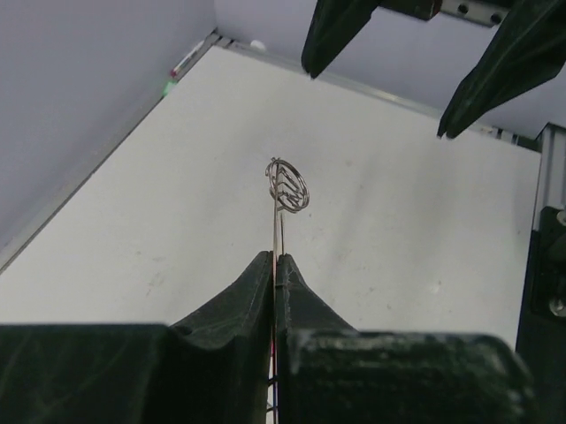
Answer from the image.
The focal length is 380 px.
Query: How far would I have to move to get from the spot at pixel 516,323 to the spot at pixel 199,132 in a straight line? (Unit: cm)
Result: around 59.9 centimeters
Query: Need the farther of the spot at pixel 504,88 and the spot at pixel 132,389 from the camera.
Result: the spot at pixel 504,88
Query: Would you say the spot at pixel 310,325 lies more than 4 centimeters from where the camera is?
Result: yep
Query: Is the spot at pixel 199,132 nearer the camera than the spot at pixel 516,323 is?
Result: nope
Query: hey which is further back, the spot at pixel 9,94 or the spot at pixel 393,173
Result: the spot at pixel 393,173
